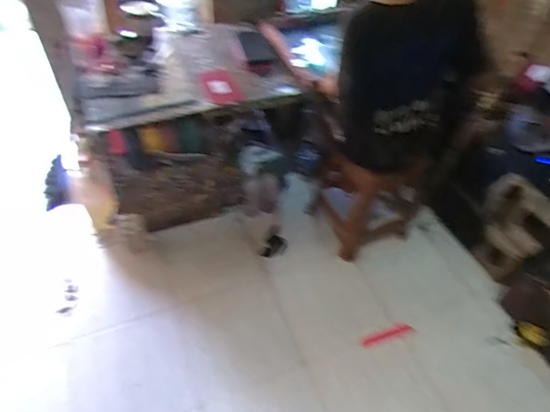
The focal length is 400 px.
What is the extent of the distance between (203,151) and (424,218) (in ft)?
3.528

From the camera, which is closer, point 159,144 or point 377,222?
point 159,144

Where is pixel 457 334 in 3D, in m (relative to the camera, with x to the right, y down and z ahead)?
(0.796, 0.560, 1.736)

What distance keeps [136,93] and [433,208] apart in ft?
4.626

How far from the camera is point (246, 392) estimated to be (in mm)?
1443

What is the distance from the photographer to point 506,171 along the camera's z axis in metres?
1.671

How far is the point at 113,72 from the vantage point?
1.456 meters

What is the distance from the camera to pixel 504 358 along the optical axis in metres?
1.665

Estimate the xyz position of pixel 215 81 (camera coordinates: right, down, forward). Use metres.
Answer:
(-0.229, -0.481, 1.539)

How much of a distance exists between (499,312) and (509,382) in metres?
0.282

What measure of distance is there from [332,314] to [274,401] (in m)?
0.435

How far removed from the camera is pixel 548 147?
1.540 meters

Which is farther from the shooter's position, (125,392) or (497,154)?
(497,154)

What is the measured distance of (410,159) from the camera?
1.654 metres

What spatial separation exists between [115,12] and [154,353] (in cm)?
128.9

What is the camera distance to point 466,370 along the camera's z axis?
67.30 inches

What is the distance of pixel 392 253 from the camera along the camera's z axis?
72.84 inches

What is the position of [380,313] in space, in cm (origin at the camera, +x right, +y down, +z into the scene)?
(46.7, 48.0, 176.7)

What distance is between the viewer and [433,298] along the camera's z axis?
1784mm

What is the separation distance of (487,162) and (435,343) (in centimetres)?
82.4

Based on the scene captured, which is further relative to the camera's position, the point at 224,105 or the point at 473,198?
the point at 473,198
